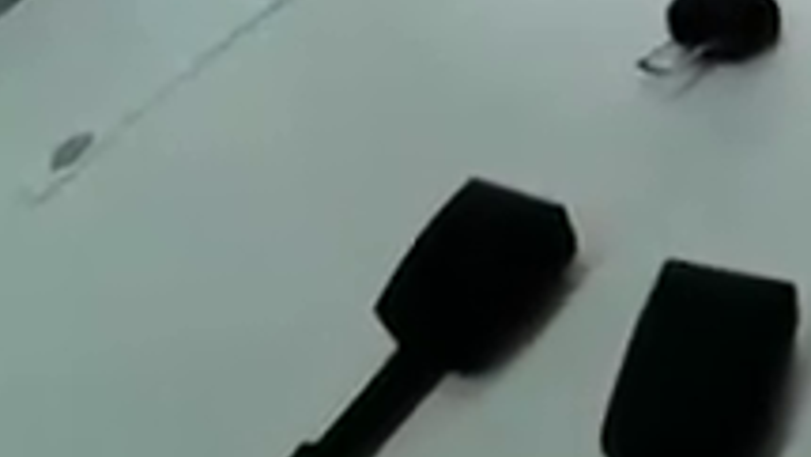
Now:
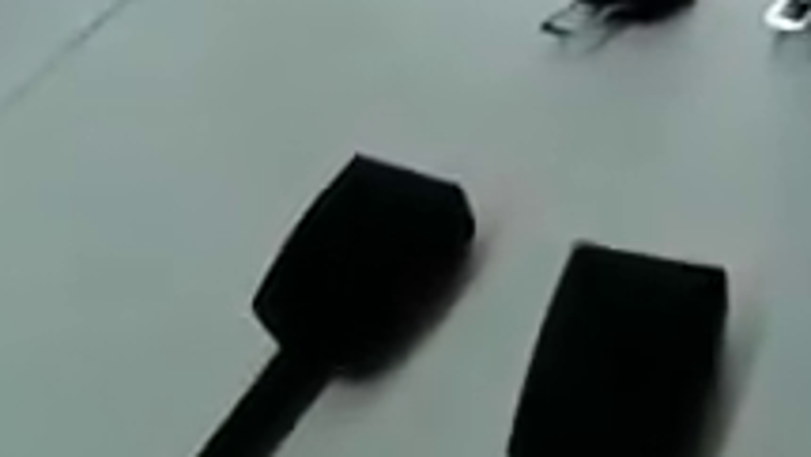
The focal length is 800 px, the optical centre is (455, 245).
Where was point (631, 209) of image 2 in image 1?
[716, 230]
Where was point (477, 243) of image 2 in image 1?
[577, 258]
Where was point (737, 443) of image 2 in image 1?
[803, 439]
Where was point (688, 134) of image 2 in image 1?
[769, 164]
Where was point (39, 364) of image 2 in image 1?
[167, 358]
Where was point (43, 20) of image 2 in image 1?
[162, 44]
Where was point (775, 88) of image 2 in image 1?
out of view
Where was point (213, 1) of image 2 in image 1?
[328, 32]
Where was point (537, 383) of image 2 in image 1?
[628, 378]
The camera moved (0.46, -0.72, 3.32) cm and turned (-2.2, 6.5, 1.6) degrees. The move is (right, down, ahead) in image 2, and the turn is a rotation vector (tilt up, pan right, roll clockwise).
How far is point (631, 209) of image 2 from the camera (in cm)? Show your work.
Match in image 1: (716, 230)
Lens distortion: too large to triangulate
Depth ~ 28.9 cm
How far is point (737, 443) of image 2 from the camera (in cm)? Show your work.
Match in image 1: (803, 439)
Lens distortion: too large to triangulate
Depth ~ 21.9 cm
